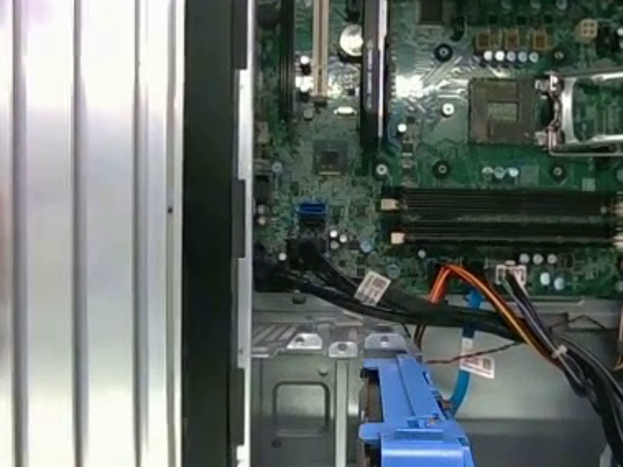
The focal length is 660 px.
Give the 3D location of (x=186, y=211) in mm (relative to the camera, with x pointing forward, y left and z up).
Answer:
(264, 49, 8)

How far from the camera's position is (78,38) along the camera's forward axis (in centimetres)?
45.4

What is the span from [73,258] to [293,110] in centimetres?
17.6

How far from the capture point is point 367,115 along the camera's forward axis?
380 millimetres

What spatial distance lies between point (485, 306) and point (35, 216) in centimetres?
29.9

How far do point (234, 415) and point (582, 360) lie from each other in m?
0.20

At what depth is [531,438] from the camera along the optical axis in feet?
1.38

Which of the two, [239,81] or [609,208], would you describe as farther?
[609,208]

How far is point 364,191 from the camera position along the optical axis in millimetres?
417

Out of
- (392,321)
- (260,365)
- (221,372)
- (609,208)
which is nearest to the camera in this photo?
(221,372)

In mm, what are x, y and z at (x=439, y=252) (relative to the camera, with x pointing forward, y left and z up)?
(407, -81, -12)

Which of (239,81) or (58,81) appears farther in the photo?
(58,81)

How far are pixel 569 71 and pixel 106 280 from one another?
331 millimetres

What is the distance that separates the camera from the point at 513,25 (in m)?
0.42

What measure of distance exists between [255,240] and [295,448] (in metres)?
0.14

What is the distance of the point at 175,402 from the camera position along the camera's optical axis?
1.427ft

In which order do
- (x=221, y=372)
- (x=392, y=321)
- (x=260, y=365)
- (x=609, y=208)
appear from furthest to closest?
(x=260, y=365) > (x=609, y=208) > (x=392, y=321) > (x=221, y=372)

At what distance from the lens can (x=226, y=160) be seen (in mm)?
264

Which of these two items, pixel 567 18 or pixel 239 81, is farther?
pixel 567 18

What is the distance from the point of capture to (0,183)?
0.45 metres

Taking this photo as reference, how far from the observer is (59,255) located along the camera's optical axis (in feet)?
1.47

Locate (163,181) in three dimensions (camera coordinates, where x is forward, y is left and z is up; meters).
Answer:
(0.445, 0.097, 0.034)

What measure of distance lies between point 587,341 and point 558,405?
0.05m
